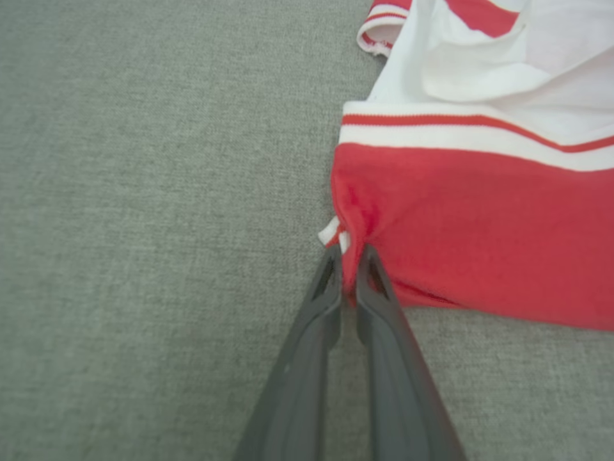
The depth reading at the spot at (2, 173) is 11.3 centimeters.
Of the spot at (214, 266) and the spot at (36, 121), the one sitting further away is the spot at (36, 121).
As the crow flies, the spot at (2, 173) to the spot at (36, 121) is 2.3 centimeters.
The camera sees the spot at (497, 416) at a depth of 8.1 centimeters.
